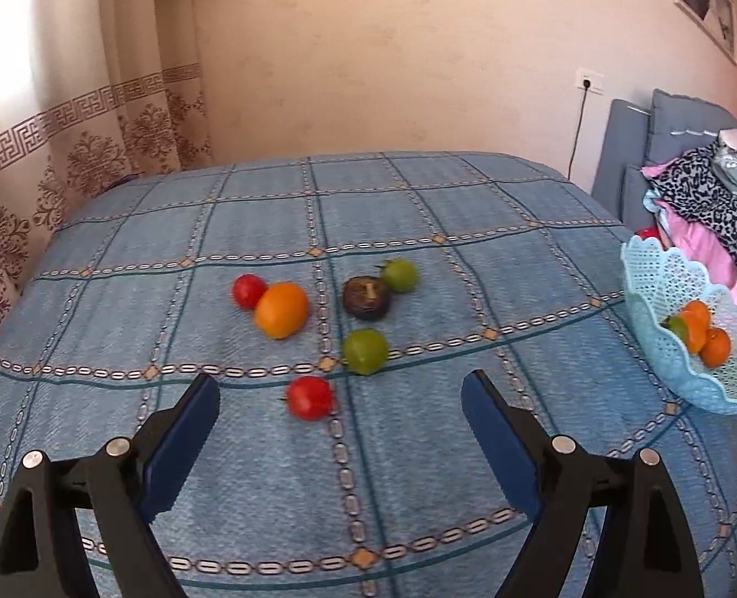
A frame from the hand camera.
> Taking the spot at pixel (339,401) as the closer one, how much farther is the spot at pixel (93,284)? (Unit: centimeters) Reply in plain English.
Something like 5.1 cm.
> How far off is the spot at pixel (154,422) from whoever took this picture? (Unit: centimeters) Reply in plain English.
Roughly 7.5 cm from the viewpoint.
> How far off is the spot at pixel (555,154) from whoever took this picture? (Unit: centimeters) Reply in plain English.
Estimated at 123.2 cm.
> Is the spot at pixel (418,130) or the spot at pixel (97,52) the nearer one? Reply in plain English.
The spot at pixel (97,52) is closer to the camera.
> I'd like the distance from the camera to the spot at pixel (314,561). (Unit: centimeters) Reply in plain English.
13.1 cm, roughly.
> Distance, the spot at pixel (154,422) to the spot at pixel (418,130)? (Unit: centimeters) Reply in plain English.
Best guess: 123.9 cm.
